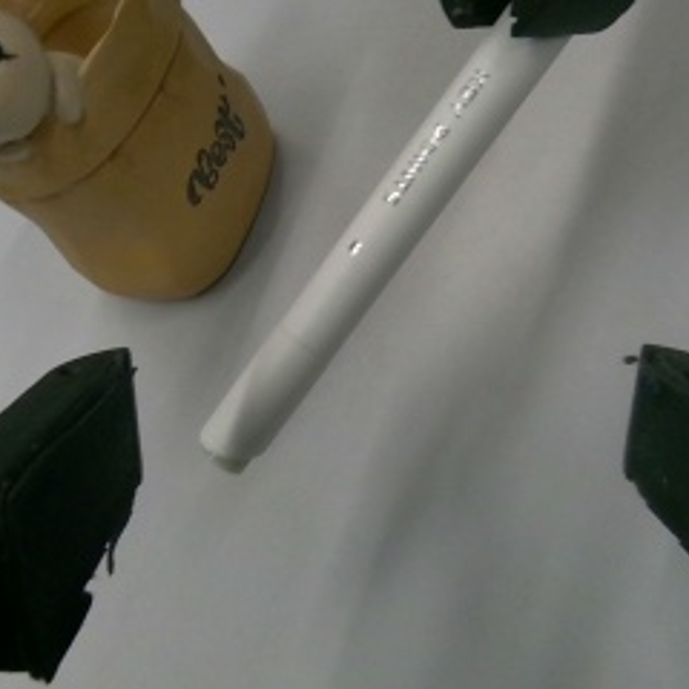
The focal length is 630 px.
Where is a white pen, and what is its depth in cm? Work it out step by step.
Location: (509, 61)
Edge pixels: (216, 458), (525, 40)
Apparent size = sqrt((525 - 216)^2 + (458 - 40)^2) = 520 px
Actual size ≈ 9.2 cm
Distance = focal length * actual size / apparent size = 630 * 9.2 / 520 = 11.1 cm
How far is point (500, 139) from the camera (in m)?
0.185
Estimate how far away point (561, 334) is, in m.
0.156
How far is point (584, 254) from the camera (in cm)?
16.1
